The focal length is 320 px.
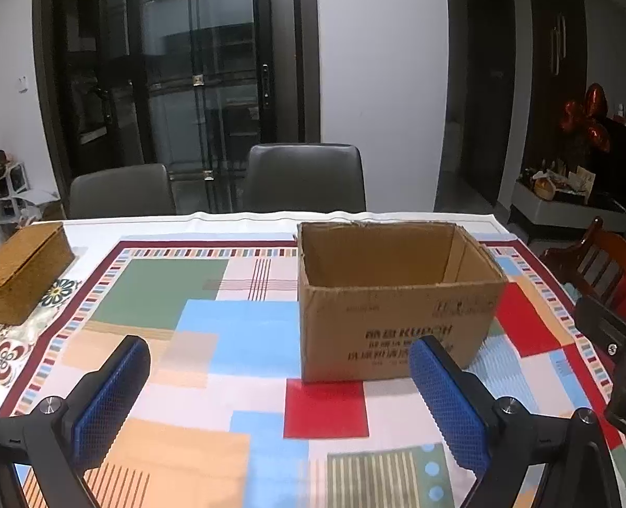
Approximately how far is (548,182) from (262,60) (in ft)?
6.865

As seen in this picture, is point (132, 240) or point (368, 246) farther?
point (132, 240)

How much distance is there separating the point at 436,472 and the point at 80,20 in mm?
2433

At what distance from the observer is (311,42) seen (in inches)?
45.11

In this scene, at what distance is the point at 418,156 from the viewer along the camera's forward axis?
142.1cm

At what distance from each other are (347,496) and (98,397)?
29.3cm

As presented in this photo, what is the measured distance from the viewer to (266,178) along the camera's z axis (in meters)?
0.991

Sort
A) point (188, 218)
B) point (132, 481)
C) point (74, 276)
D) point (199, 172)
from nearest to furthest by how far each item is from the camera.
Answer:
point (132, 481) < point (74, 276) < point (188, 218) < point (199, 172)

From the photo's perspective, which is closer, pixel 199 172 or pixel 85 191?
pixel 85 191

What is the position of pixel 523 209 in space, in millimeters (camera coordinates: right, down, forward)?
(1672, -334, 2123)

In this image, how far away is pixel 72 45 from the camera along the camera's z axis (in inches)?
47.58

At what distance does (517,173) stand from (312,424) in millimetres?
2702

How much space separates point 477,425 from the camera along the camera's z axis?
0.067 meters

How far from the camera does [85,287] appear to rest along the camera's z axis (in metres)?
0.511

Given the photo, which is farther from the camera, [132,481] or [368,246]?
[368,246]

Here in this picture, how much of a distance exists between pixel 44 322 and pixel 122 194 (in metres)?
0.505

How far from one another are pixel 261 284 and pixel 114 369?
0.471m

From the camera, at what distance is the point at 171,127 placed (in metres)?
1.442

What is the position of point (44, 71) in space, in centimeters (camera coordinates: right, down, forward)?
(-144.7, -102.1, 107.6)

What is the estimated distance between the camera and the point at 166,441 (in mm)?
291

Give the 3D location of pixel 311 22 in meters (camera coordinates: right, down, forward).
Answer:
(0.021, -0.972, 1.094)

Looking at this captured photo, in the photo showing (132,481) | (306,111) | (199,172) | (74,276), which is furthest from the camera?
(199,172)

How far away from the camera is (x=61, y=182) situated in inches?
57.27
